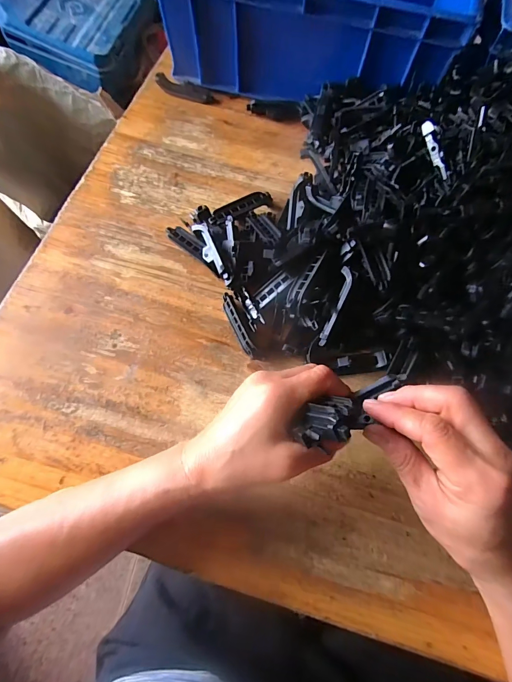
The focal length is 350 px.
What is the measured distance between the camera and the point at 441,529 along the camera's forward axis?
0.204 m

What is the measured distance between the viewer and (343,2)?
34.0cm

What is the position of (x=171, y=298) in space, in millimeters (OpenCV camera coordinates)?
(-85, -43, 354)

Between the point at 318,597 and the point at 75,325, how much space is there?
31.8cm

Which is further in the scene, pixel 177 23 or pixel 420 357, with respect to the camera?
pixel 177 23

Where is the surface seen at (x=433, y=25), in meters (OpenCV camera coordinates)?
(0.179, -0.317, 0.346)

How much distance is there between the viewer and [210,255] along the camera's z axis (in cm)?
34.4

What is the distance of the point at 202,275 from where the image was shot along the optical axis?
365 mm

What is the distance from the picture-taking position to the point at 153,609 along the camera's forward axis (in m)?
0.386

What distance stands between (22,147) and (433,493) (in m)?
0.932

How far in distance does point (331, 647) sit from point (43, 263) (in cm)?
50.4

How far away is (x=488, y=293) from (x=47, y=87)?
0.793m

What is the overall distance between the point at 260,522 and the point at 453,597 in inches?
6.19

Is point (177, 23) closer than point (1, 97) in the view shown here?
Yes

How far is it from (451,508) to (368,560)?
0.376ft

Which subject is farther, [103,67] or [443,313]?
[103,67]

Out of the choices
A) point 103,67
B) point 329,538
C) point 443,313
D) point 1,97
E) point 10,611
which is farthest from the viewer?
point 103,67

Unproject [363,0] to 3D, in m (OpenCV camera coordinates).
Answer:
(0.104, -0.331, 0.337)

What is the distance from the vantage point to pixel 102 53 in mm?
922

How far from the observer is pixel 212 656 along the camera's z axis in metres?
0.363

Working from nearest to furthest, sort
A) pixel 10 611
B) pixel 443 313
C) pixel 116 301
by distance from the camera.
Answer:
pixel 10 611 < pixel 443 313 < pixel 116 301

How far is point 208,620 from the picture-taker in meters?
0.378

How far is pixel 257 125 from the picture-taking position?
44.2 centimetres
